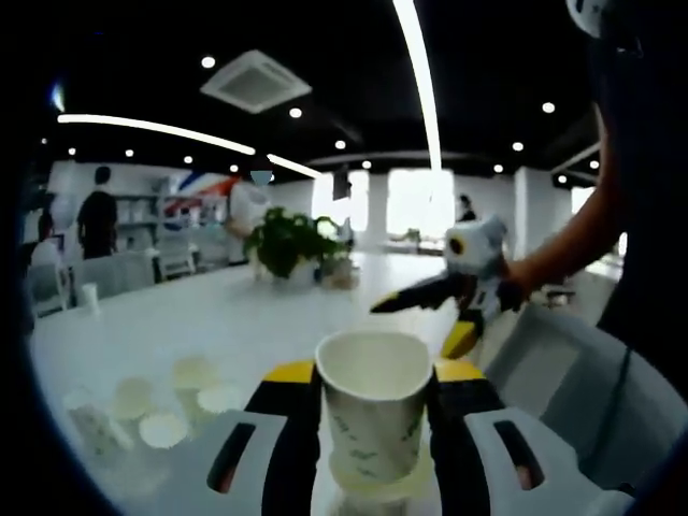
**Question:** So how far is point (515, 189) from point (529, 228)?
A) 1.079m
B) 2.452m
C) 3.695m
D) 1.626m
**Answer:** A

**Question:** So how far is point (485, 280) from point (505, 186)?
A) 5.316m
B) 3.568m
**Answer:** A

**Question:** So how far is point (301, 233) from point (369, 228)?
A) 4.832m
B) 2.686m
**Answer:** A

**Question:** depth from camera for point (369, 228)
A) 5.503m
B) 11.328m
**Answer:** A

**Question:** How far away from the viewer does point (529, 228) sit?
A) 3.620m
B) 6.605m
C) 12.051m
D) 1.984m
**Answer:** A

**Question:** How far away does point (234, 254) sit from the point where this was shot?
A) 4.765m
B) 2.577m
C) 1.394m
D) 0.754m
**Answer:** C

